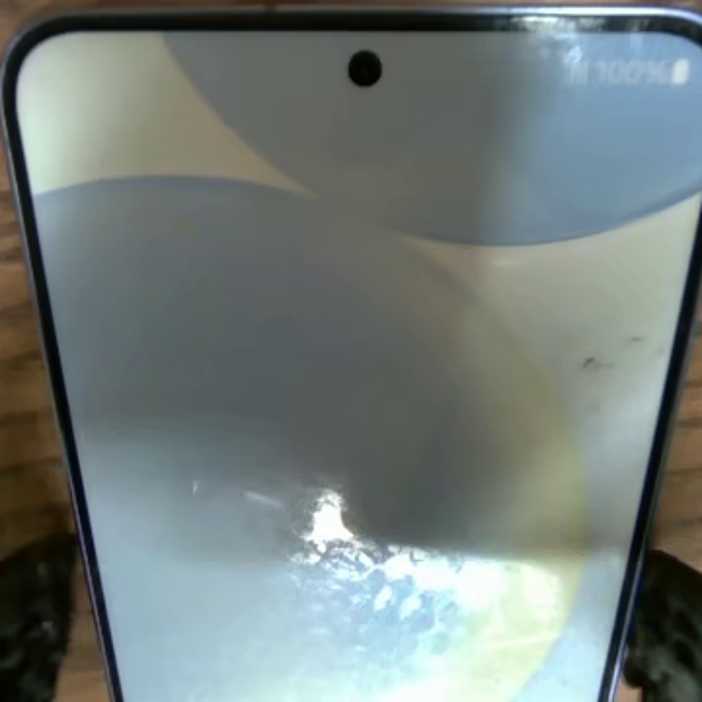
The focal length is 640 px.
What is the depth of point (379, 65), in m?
0.062
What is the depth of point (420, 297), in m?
0.070
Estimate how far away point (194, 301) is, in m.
0.071
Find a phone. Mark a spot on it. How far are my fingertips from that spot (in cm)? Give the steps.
Where the fingertips would meet: pixel (344, 576), depth: about 9.5 cm
Phone: pixel (369, 205), depth: about 6.7 cm
Ahead = object depth - fingertip depth = 6.7 - 9.5 = -2.8 cm
Right of the fingertips: about 0.3 cm
Down from the fingertips: about -4.9 cm
Distance = sqrt(ahead^2 + right^2 + down^2) = sqrt((-2.8)^2 + 0.3^2 + (-4.9)^2) = 5.7 cm
